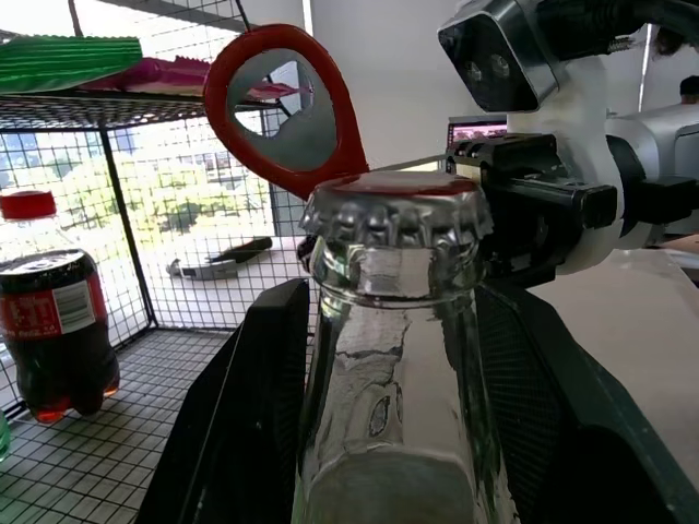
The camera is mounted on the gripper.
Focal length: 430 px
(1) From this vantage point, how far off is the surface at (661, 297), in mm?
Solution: about 411 mm
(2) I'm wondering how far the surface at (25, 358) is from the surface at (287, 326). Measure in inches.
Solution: about 11.2 in
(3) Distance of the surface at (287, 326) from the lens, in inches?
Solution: about 3.3 in
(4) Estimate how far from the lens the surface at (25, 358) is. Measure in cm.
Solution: about 27.8 cm
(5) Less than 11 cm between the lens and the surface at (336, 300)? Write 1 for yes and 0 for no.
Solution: 1
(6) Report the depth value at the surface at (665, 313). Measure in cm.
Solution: about 38.1 cm
